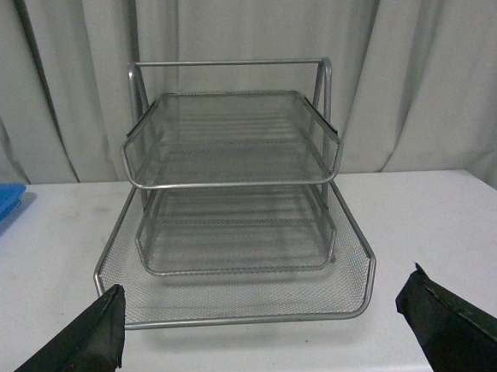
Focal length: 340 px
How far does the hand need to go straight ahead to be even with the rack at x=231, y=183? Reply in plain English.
In the pointing direction, the distance still to close between the jaws and the rack at x=231, y=183 is 27.1 centimetres.
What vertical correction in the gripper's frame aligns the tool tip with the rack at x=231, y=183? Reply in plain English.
The up/down offset of the rack at x=231, y=183 from the tool axis, in the gripper's own frame, is 9.7 centimetres down.
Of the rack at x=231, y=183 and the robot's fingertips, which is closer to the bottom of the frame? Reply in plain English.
The robot's fingertips are nearer the bottom of the frame than the rack at x=231, y=183.
